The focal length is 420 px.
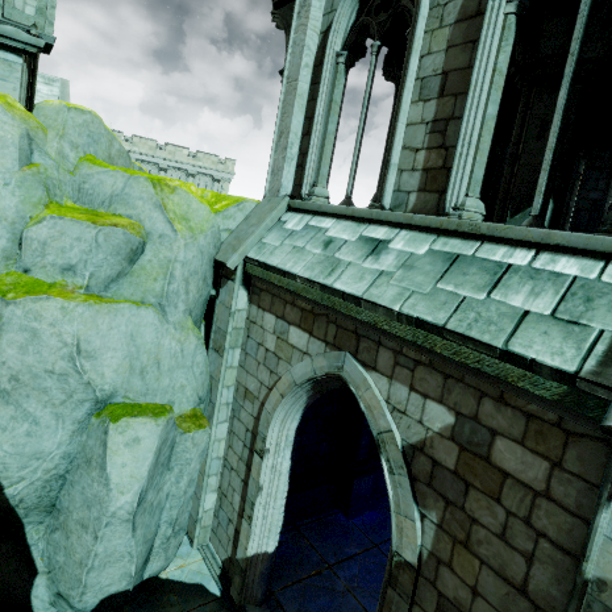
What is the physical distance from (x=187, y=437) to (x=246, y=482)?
1.70m

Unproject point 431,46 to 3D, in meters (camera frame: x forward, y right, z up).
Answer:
(5.86, 1.81, 3.78)

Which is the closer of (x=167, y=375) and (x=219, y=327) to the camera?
(x=167, y=375)

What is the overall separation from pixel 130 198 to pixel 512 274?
6037mm

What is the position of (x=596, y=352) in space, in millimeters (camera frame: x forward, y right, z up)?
(3719, 2430, -360)

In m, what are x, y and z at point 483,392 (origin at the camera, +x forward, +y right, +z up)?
(4.60, 1.84, -0.87)

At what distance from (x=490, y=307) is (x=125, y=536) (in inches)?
239

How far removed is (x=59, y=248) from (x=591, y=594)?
734 centimetres

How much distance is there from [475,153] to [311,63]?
430 cm

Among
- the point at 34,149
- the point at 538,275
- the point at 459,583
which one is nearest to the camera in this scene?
the point at 538,275

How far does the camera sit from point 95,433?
6.36 metres

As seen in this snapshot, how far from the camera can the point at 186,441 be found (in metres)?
7.31

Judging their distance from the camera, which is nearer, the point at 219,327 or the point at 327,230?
the point at 327,230

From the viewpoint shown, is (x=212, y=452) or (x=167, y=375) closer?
(x=167, y=375)

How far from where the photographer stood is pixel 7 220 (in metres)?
6.38

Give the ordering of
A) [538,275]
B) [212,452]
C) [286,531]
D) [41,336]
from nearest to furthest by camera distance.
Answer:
[538,275], [41,336], [212,452], [286,531]

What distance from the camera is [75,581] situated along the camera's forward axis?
6.69 m

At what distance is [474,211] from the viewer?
5.40 m

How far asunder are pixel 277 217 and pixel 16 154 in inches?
178

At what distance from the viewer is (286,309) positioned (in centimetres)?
734

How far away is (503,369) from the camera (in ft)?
13.8

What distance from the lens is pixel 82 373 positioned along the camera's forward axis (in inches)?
238

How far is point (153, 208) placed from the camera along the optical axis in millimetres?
7096
